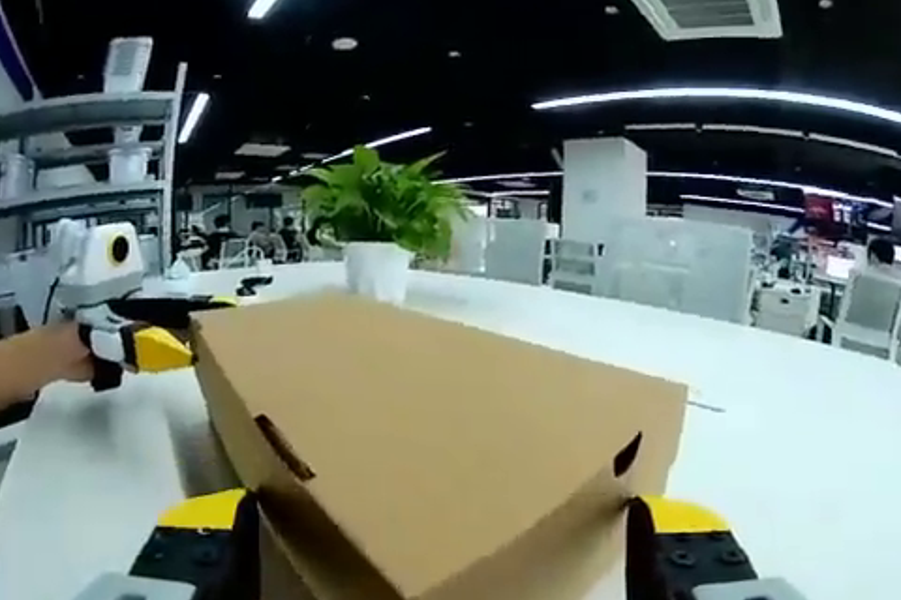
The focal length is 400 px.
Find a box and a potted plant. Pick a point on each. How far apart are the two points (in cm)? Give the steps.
Box: at (445, 469), depth ≈ 9.3 cm
Potted plant: at (387, 210), depth ≈ 76.8 cm
Difference in the image plane ≈ 27.1 cm
Depth difference = 76.8 − 9.3 = 67.5 cm
Straight-line distance = √(difference in the image plane² + depth difference²) = √(27.1² + 67.5²) = 72.7 cm
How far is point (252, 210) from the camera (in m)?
5.600
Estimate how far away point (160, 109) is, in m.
1.824
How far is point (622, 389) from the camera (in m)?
0.138
